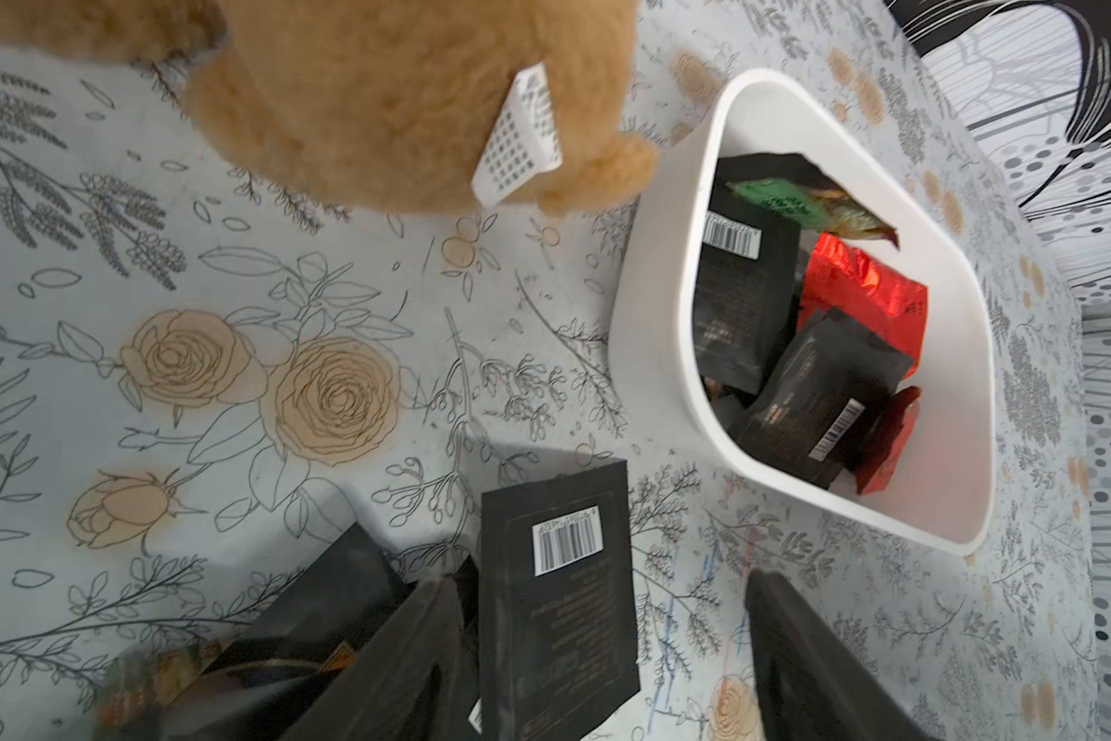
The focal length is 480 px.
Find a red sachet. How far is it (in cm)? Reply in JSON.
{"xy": [853, 283], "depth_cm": 25.1}
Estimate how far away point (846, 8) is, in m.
0.388
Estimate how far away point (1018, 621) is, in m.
0.408
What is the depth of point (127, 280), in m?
0.134
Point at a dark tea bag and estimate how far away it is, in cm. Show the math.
Location: (740, 313)
Edges: (734, 388), (754, 205)
Span in the image = sqrt((754 - 734)^2 + (388 - 205)^2) = 184 px
Real span: about 8.7 cm
Depth = focal length * real span / span in the image = 480 * 8.7 / 184 = 22.7 cm
